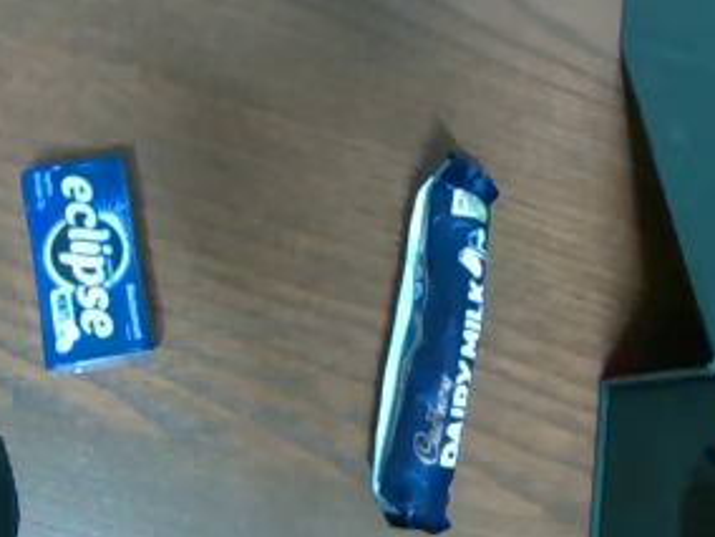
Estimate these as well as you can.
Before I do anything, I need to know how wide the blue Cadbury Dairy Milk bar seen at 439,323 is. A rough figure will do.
0.04 m

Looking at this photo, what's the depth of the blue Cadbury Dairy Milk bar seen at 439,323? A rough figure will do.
0.32 m

